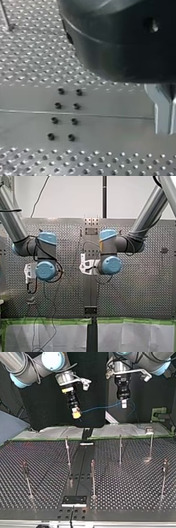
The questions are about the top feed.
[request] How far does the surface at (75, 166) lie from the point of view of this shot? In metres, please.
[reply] About 0.495 metres from the camera.
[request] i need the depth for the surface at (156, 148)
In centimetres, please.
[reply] I'd say 50.4 centimetres.
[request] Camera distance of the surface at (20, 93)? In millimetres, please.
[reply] I'd say 597 millimetres.
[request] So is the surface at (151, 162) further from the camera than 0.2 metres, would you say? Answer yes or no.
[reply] yes
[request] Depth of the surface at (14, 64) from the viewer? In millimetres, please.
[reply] About 642 millimetres from the camera.
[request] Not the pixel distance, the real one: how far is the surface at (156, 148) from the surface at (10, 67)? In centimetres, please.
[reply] About 29.9 centimetres, straight-line.
